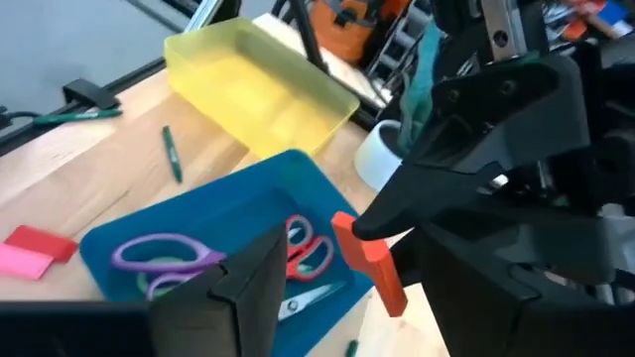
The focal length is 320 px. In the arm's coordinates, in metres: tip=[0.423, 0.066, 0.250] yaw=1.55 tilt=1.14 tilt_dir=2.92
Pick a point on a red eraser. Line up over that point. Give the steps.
Red eraser: pixel (369, 260)
Where the gripper would land: (351, 235)
Offset right in the image ≈ 0.004 m
Offset up in the image ≈ -0.010 m
Image right, in the arm's axes = (cos(yaw), sin(yaw)) = (cos(1.55), sin(1.55)) = (0.021, 1.000)
Image up, in the arm's axes = (-sin(yaw), cos(yaw)) = (-1.000, 0.021)
Move = offset right × image right + offset up × image up = 0.004 × (0.021, 1.000) + (-0.010) × (-1.000, 0.021) = (0.010, 0.004) m
Goal = tip + move = (0.423, 0.066) + (0.010, 0.004) = (0.433, 0.070) m
Distance to move = √(0.010² + 0.004²) = 0.011 m
Lined up before the move (within 0.02 m)? 0.011 < 0.02, so yes
